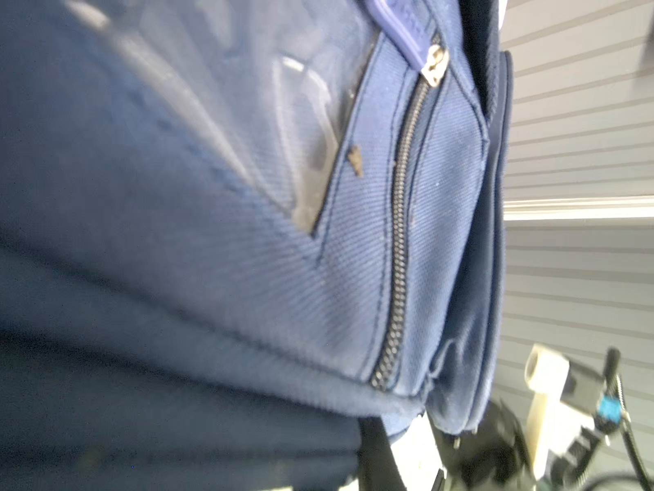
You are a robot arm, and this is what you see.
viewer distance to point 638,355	526 mm.
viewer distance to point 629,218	608 mm.
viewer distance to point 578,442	209 mm.
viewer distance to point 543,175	628 mm.
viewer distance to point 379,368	76 mm.
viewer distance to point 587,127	487 mm.
